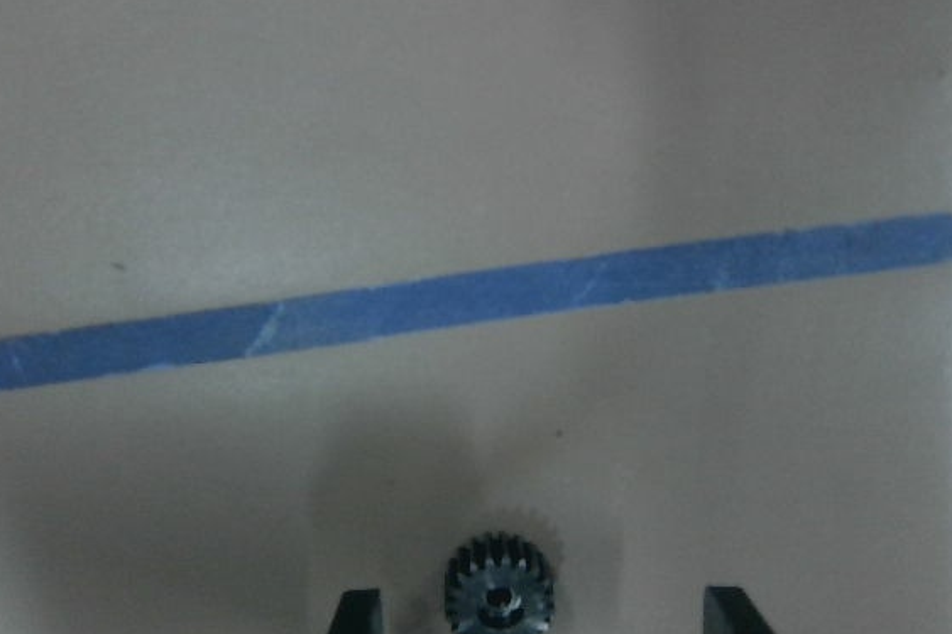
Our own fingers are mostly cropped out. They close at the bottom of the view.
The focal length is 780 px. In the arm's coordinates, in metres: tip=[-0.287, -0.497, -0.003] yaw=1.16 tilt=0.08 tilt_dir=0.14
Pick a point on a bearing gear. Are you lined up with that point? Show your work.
Bearing gear: at (499, 582)
Spot straight below the gripper: (540, 625)
Offset right in the image ≈ -0.008 m
Offset up in the image ≈ 0.011 m
Image right, in the arm's axes = (cos(yaw), sin(yaw)) = (cos(1.16), sin(1.16)) = (0.399, 0.917)
Image up, in the arm's axes = (-sin(yaw), cos(yaw)) = (-0.917, 0.399)
Move = offset right * image right + offset up * image up = -0.008 * (0.399, 0.917) + 0.011 * (-0.917, 0.399) = (-0.013, -0.003) m
New position = tip + move = (-0.287, -0.497) + (-0.013, -0.003) = (-0.300, -0.500) m
Length of the move = sqrt((-0.013)^2 + (-0.003)^2) = 0.013 m
Lined up (within 0.02 m)? 0.013 < 0.02, so yes
